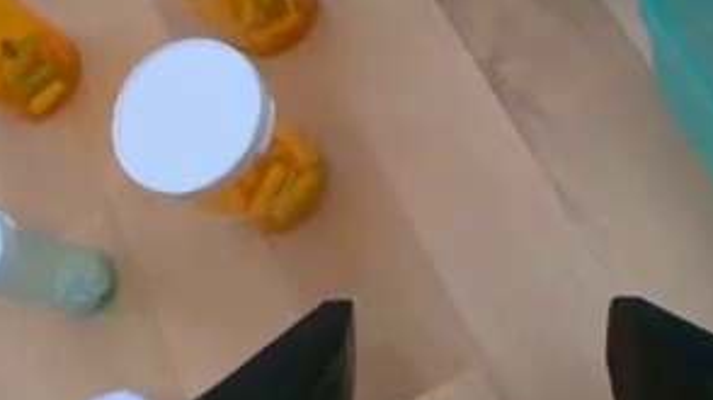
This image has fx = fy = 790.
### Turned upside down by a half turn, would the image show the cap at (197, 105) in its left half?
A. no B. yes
A. no

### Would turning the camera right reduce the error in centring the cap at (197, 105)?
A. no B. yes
A. no

